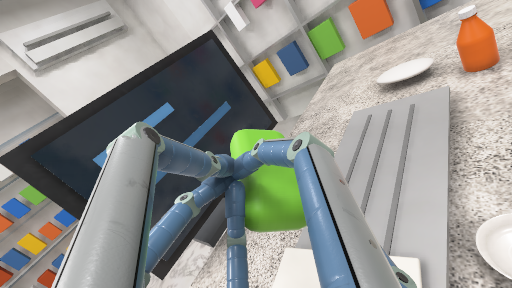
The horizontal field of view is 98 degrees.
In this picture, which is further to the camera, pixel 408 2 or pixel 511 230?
pixel 408 2

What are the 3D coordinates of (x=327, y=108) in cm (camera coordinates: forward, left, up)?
(98.1, -31.2, 15.5)

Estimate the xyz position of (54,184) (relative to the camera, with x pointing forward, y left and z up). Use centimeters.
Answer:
(49.8, 44.7, -9.0)

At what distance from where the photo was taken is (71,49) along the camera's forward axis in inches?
100.64

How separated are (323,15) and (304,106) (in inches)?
38.67

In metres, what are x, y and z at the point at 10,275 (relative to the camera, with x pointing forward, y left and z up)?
(2.314, 2.530, -1.355)

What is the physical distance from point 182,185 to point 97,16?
3158 millimetres

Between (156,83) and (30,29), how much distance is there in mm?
2864

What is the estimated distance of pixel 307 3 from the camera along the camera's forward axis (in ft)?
6.204

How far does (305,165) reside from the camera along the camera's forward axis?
0.076 metres

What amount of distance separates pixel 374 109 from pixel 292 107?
6.800ft

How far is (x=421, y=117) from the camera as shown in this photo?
1.786 ft

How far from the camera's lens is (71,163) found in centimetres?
51.4

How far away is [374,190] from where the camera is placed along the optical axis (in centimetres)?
46.4

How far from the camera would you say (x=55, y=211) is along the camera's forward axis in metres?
2.739

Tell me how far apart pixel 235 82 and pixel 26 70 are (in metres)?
2.803

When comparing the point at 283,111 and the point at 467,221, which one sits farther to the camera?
the point at 283,111

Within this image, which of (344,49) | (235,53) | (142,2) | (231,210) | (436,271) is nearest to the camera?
(231,210)

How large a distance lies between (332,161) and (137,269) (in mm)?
63

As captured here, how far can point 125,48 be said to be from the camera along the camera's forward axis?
3018mm

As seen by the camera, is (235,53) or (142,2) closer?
(235,53)

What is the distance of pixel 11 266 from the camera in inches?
91.64

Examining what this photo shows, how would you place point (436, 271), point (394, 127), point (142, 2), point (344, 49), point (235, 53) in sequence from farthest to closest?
point (142, 2) > point (235, 53) > point (344, 49) > point (394, 127) > point (436, 271)
